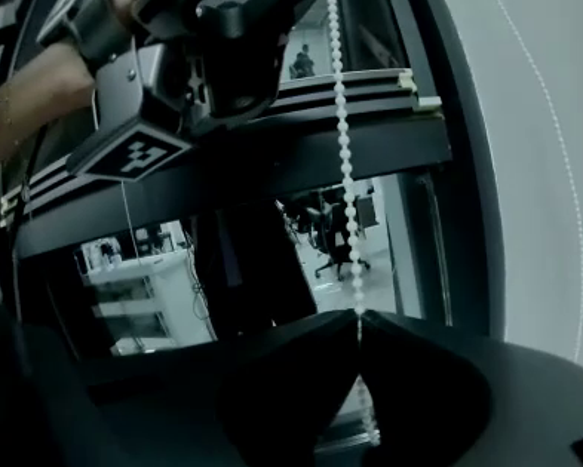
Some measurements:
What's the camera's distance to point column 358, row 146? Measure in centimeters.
approximately 24.5 centimeters
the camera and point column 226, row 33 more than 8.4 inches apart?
no
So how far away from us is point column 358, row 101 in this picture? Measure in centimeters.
approximately 22.6 centimeters
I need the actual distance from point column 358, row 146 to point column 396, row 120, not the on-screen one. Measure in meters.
approximately 0.062 meters
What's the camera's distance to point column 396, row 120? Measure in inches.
approximately 9.2 inches
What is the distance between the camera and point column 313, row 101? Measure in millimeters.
approximately 233 millimeters
